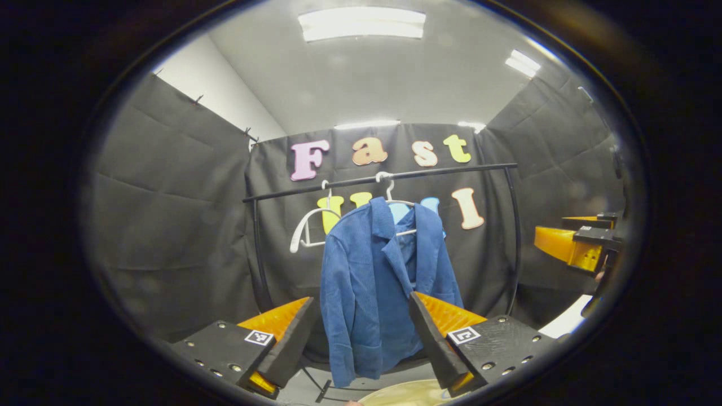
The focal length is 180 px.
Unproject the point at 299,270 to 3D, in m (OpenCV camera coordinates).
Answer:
(-0.328, 0.399, 0.888)

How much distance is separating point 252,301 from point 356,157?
4.154 feet

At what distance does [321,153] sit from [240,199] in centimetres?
67.4

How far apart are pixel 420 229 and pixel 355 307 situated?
0.977 ft

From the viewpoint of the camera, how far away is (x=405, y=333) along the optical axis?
0.385m

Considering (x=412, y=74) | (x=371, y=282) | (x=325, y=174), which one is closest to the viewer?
(x=371, y=282)

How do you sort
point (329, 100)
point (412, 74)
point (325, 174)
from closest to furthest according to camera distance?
1. point (325, 174)
2. point (412, 74)
3. point (329, 100)

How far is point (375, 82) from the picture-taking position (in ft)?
6.048

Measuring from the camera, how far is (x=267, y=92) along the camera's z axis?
187.6 centimetres

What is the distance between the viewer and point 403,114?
2418 millimetres

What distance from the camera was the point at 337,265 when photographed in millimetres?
342

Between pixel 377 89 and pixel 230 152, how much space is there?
6.747 feet

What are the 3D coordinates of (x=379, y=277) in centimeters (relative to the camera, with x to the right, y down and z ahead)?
(4.7, 18.9, 39.0)

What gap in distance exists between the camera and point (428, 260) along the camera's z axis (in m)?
0.480

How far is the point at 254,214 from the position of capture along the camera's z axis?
552 millimetres

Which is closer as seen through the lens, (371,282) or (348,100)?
(371,282)

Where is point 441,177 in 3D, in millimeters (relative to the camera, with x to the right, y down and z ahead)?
(542, -215, 1093)

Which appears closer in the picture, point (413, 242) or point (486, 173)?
point (413, 242)

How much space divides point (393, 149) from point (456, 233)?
0.791m

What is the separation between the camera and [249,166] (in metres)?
1.143

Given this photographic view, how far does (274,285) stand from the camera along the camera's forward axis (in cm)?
85.7

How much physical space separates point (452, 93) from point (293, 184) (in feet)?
8.066

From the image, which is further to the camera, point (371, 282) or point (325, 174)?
point (325, 174)
